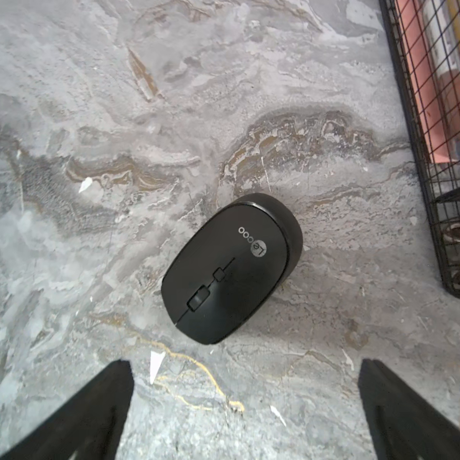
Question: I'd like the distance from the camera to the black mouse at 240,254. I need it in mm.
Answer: about 149 mm

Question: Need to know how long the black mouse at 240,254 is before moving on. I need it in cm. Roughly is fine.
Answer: about 10 cm

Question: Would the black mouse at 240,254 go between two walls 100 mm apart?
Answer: yep

